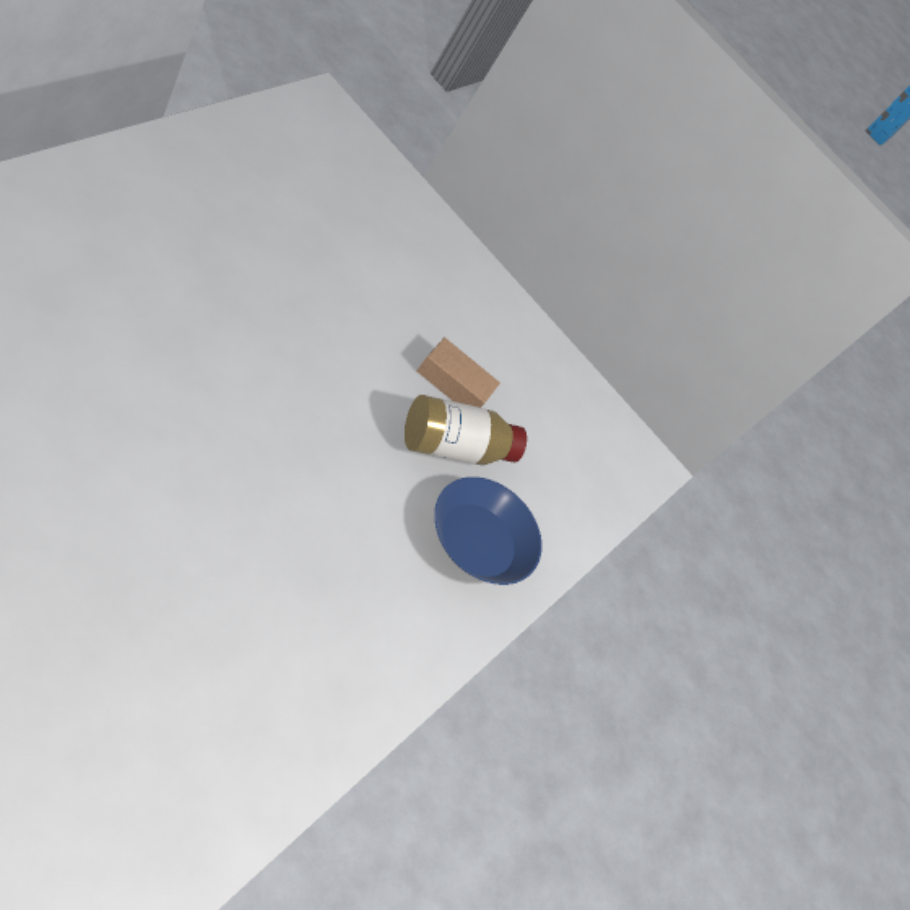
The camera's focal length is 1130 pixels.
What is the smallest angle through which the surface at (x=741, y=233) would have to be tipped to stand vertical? 0°
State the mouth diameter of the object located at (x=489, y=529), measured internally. 0.09 m
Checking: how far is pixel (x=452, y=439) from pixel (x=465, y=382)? 0.08 m
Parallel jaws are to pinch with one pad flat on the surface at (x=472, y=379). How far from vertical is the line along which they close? 1°
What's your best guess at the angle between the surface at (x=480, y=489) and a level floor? 52°
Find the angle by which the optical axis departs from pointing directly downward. 43°
